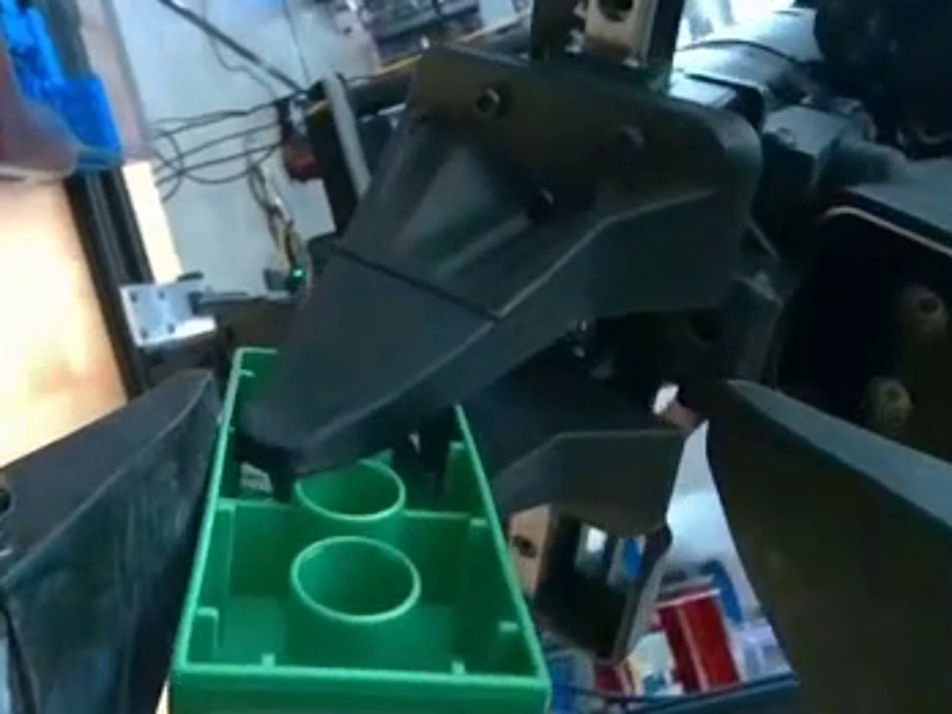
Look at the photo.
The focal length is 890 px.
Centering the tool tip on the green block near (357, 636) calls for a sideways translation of 0.5 inches to the left.
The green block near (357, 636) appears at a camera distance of 3.2 inches.
